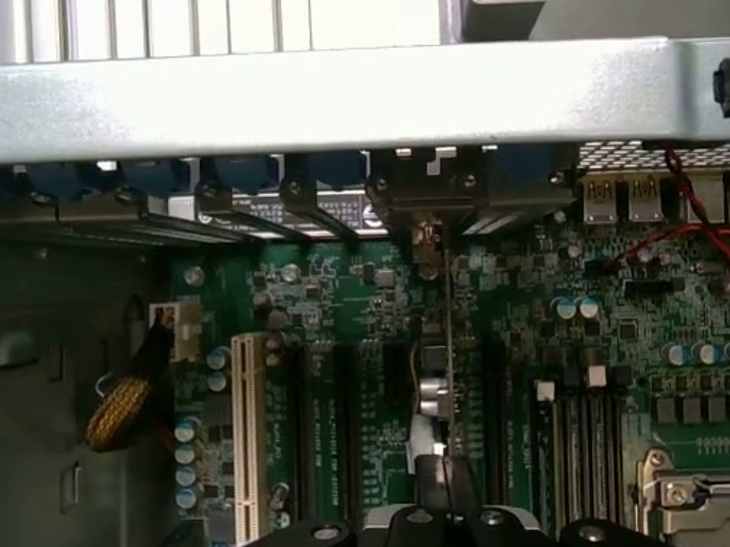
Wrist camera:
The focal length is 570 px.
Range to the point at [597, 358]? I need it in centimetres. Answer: That's 22.8 centimetres.
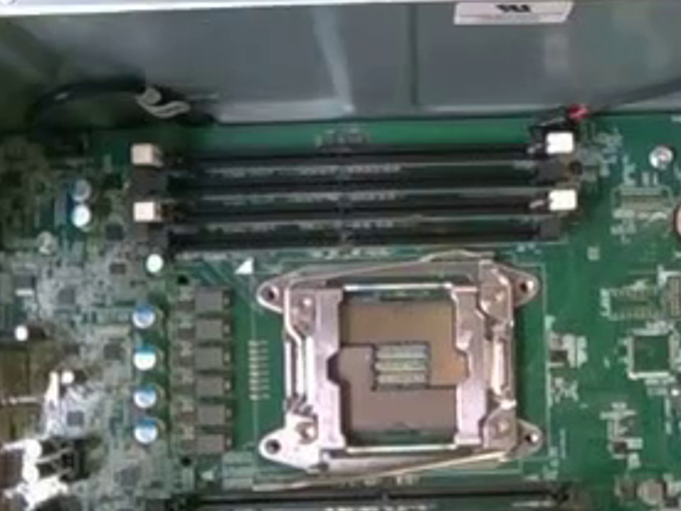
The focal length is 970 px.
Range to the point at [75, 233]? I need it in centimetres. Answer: That's 37.0 centimetres.
